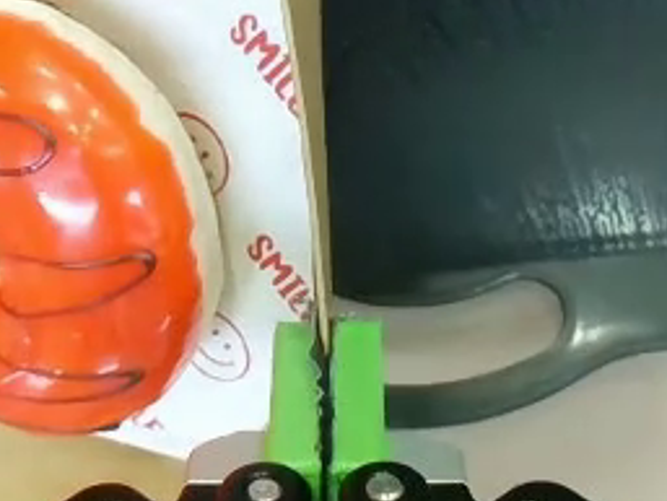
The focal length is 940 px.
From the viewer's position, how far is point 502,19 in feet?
0.799

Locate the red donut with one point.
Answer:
(14, 214)

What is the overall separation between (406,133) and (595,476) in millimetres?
150

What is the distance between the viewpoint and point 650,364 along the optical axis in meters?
0.299

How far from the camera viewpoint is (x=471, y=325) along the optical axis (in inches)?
11.16

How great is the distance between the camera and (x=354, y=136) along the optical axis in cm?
26.5

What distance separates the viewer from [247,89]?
14.5 cm

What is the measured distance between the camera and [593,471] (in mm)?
325

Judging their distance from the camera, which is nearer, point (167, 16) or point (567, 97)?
point (167, 16)

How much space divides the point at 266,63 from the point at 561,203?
14.9 centimetres

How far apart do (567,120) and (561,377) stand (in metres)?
0.074

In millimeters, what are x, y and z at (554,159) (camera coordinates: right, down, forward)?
(63, -25, 262)

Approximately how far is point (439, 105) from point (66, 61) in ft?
0.457

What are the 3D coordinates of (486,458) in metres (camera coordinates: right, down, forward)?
(0.054, 0.074, 0.326)

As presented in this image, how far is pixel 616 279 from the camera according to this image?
0.274 meters

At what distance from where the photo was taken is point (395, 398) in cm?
27.9
